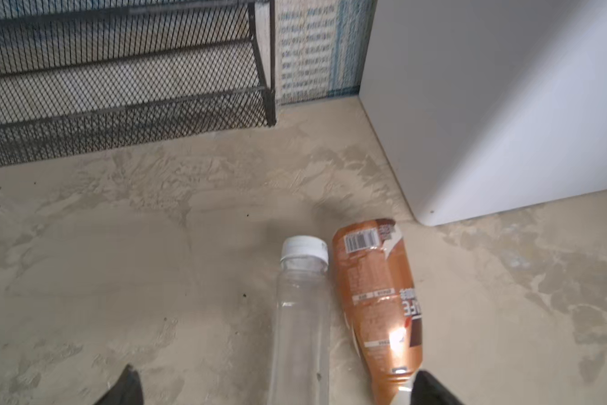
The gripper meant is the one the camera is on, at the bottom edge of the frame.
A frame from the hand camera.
How much farther forward along the gripper's axis is the white cap located at column 300, row 245 than the fingertips? 14.8 cm
Relative to the gripper, how far over to the left or right is the white cap located at column 300, row 245? 2.2 cm to the right
